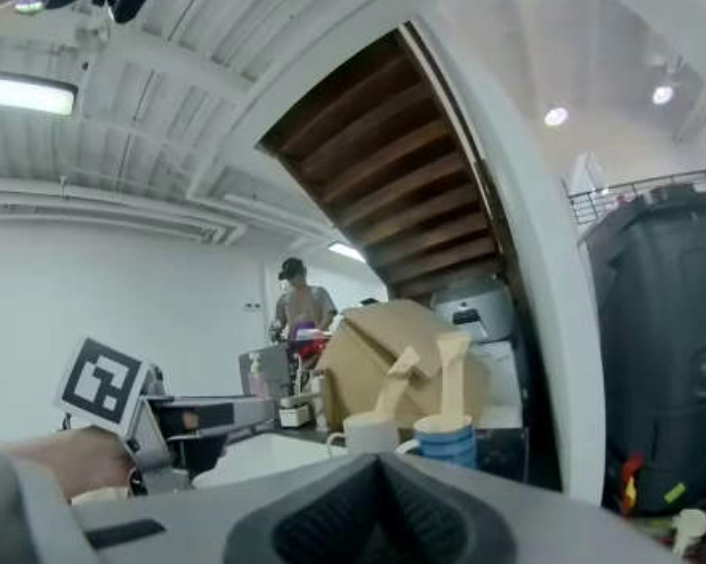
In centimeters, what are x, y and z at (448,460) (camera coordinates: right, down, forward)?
(10.1, 19.2, 20.2)

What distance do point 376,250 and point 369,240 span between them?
208 mm

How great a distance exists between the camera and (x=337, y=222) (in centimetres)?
229.7

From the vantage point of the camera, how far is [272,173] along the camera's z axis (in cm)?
206.0

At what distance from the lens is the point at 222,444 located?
0.655ft

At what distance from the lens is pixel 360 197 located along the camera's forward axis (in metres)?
2.173

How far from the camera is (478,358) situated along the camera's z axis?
0.909m

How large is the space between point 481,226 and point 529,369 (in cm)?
125.5

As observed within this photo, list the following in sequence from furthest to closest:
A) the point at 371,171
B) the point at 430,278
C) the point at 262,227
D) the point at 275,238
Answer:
the point at 275,238 > the point at 262,227 > the point at 430,278 > the point at 371,171

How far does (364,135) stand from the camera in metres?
1.690

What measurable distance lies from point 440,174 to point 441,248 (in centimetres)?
77.9

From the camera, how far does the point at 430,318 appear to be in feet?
2.815

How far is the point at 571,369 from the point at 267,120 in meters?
2.073

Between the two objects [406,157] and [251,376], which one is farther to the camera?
[406,157]

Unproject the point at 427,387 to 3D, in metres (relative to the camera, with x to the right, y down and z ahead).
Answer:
(0.171, 0.242, 0.502)

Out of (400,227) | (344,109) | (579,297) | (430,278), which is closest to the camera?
(579,297)

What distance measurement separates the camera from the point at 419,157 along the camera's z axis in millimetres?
1746

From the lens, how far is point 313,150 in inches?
76.43

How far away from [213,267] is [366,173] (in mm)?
1917

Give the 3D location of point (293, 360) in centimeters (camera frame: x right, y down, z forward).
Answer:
(-27.1, 33.9, 101.9)

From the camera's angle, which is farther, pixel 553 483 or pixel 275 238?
pixel 275 238

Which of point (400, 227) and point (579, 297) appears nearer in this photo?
point (579, 297)

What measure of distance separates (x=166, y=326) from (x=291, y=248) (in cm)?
192.5
